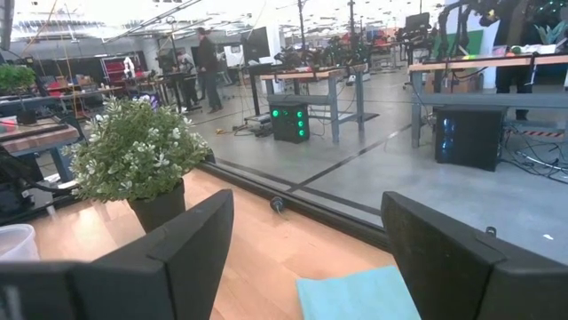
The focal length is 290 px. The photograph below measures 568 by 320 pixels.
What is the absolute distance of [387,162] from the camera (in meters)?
2.594

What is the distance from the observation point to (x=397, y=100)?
3.518 metres

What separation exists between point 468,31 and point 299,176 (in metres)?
1.821

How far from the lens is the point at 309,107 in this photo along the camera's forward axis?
10.694 ft

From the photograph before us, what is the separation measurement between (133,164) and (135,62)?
4030mm

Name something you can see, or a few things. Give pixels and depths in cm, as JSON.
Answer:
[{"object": "person", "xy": [206, 54], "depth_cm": 386.4}]

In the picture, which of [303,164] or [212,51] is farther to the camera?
[212,51]

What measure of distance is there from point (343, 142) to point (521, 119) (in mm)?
1597

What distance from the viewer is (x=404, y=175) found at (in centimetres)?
232.7

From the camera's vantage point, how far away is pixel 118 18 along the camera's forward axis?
358.5 cm

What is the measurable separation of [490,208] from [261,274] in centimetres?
193.5

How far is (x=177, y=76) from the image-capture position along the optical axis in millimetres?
3896

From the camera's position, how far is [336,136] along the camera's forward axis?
3232 millimetres

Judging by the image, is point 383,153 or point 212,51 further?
point 212,51

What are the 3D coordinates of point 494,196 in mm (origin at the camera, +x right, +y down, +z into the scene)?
(1398, 245, 1874)

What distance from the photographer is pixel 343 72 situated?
302.5cm

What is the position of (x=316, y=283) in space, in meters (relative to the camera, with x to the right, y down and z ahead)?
(0.036, 0.133, 0.309)

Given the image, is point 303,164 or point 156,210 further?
point 303,164
